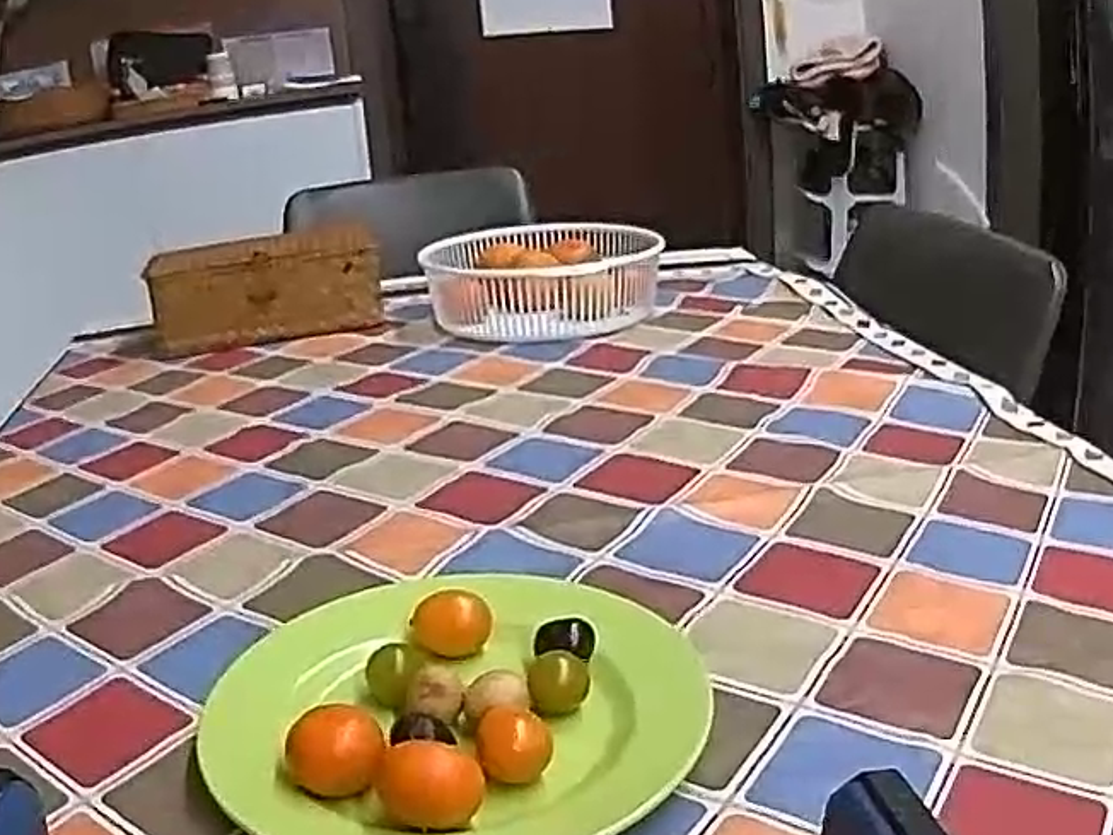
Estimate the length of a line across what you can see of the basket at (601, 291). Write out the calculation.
Real size ≈ 23.2 cm
Edge pixels: (429, 290), (656, 274)
Size in pixels = √((656 − 429)² + (290 − 274)²) = 228 px
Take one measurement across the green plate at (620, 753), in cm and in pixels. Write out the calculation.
Real size ≈ 21.6 cm
Edge pixels: (197, 755), (711, 702)
Size in pixels = √((711 − 197)² + (755 − 702)²) = 517 px
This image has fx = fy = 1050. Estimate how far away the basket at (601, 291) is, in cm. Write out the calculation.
Depth = focal length × real size ÷ size in pixels = 1050 × 23.2 ÷ 228 = 106.8 cm
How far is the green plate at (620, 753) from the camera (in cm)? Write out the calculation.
Depth = focal length × real size ÷ size in pixels = 1050 × 21.6 ÷ 517 = 43.9 cm
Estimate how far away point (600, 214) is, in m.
2.590
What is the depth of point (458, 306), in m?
1.051
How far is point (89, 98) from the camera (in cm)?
202.8
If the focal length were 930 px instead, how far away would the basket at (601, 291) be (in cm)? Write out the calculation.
Depth = focal length × real size ÷ size in pixels = 930 × 23.2 ÷ 228 = 94.6 cm
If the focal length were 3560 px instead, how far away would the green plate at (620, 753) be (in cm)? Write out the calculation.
Depth = focal length × real size ÷ size in pixels = 3560 × 21.6 ÷ 517 = 148.7 cm
